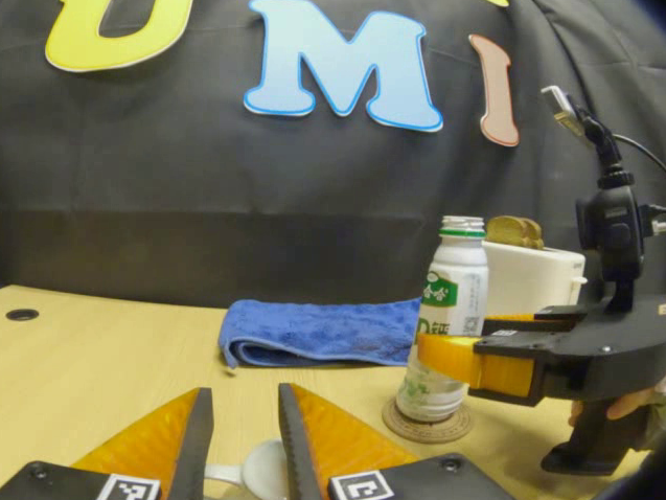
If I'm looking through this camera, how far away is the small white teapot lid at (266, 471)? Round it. 12 cm
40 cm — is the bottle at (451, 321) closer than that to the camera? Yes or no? yes
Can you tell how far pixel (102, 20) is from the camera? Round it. 39 cm
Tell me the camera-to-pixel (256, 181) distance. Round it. 53 cm
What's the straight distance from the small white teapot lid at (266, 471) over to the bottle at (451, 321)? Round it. 17 cm
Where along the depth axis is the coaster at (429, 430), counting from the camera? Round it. 25 cm
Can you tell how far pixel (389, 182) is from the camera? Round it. 59 cm
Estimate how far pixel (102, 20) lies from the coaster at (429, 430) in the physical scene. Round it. 89 cm
